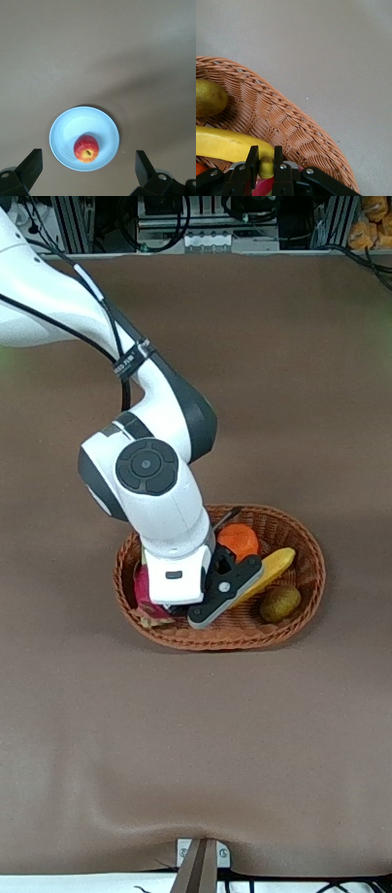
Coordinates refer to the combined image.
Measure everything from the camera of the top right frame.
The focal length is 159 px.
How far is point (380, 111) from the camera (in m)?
0.253
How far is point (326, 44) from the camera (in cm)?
27.0
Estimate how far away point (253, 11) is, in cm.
28.1
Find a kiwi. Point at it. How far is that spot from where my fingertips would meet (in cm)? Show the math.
Where the fingertips would meet: pixel (266, 156), depth ≈ 16.4 cm
Kiwi: pixel (199, 97), depth ≈ 19.2 cm
Forward = object depth - fingertip depth = 19.2 - 16.4 = 2.8 cm
Right of the fingertips ≈ -8.4 cm
Down from the fingertips ≈ -6.1 cm
Straight-line distance = √(forward² + right² + down²) = √(2.8² + (-8.4)² + (-6.1)²) = 10.8 cm
